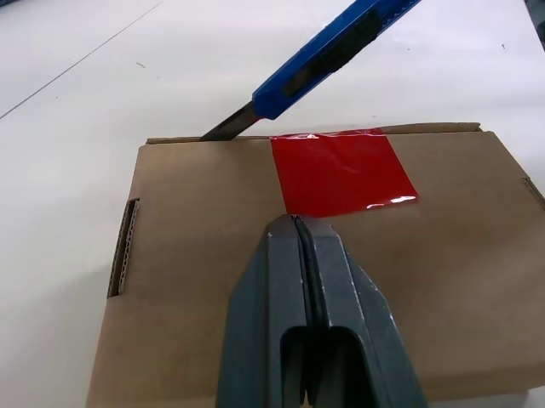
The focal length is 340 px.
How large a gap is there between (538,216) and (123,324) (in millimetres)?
141

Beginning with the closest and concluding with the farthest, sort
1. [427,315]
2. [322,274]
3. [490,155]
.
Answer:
[322,274]
[427,315]
[490,155]

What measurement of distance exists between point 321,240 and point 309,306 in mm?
17

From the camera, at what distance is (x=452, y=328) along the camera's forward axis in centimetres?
9.0

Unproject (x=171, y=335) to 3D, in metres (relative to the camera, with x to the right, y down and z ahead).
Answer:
(-0.026, 0.034, 0.086)

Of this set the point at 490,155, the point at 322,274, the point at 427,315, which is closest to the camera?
the point at 322,274

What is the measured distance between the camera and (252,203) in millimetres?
114

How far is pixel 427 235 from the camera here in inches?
4.39

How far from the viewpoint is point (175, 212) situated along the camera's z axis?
0.111 metres

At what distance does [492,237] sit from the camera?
0.112 meters

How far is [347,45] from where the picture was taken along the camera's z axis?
0.108 meters

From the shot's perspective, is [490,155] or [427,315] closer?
[427,315]

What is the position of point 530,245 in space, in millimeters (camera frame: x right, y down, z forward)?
(87, 13, 111)

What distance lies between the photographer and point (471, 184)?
0.126 meters

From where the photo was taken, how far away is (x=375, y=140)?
0.138 meters

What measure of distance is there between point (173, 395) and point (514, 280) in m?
0.103

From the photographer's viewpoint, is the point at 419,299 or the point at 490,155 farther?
the point at 490,155

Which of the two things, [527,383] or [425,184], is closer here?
[527,383]

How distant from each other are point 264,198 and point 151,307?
0.049 meters

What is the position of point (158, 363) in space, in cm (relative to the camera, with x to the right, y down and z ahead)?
(-2.8, 3.9, 8.2)

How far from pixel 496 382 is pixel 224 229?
0.086 metres

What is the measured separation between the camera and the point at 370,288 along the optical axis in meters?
0.066

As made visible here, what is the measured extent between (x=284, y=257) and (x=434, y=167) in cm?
9.0
